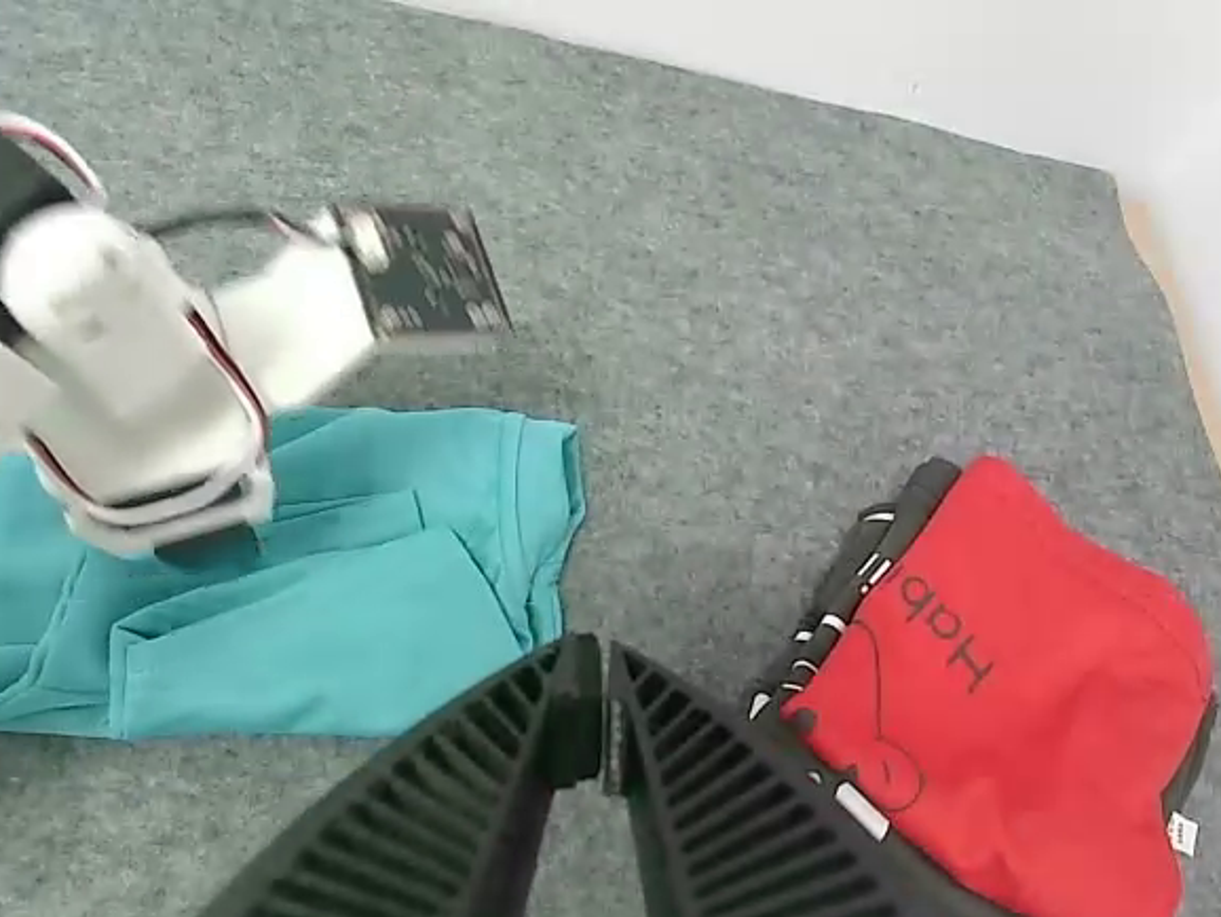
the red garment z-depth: 36.6 centimeters
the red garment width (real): 12.8 centimeters
